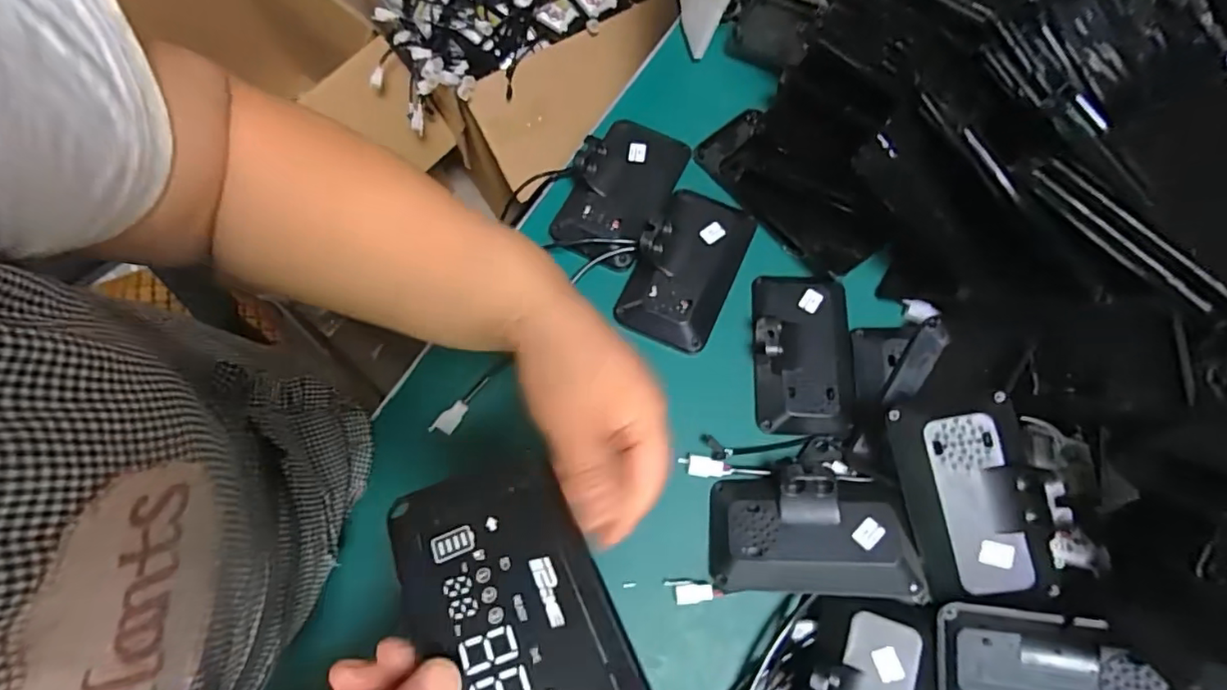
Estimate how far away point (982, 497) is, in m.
0.40
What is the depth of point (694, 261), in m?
0.52
